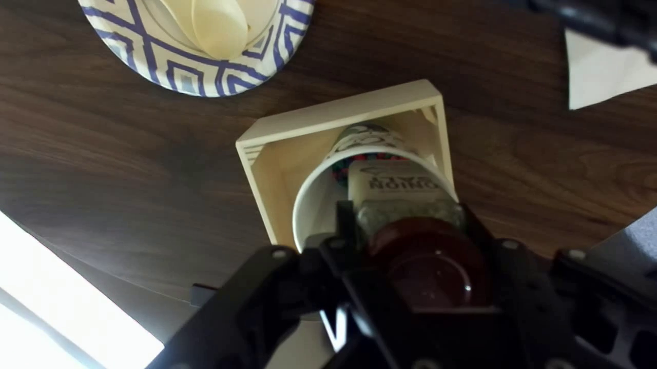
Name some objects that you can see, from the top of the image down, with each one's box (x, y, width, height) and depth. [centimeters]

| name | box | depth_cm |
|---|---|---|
| blue patterned paper plate | [79, 0, 236, 97] | 24.4 |
| cream plastic spoon | [191, 0, 57, 59] | 25.3 |
| white paper | [566, 30, 91, 80] | 26.0 |
| wooden box | [236, 80, 217, 167] | 30.1 |
| white paper cup | [292, 122, 166, 130] | 21.3 |
| white paper | [0, 212, 163, 157] | 63.1 |

